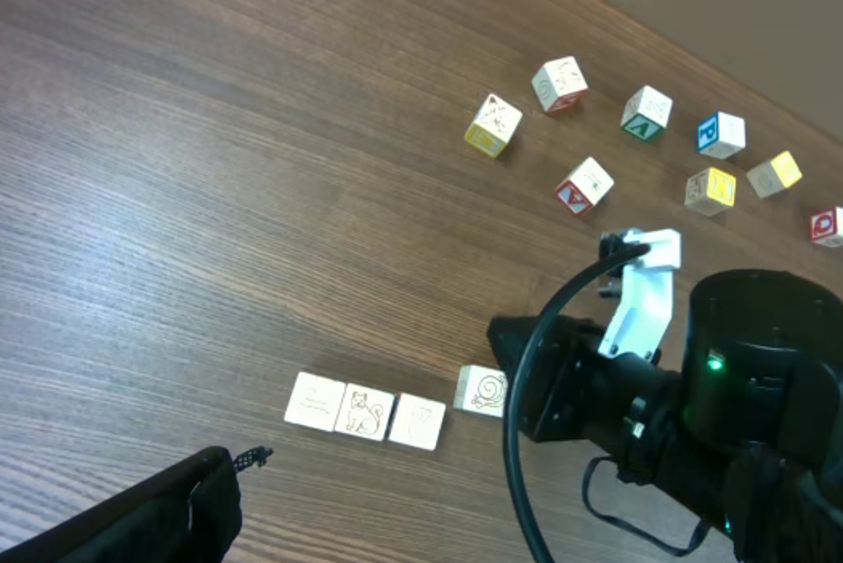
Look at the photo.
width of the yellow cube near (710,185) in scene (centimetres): 4
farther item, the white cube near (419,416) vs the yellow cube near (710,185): yellow cube
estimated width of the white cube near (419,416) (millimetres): 30
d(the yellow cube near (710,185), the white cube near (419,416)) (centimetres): 32
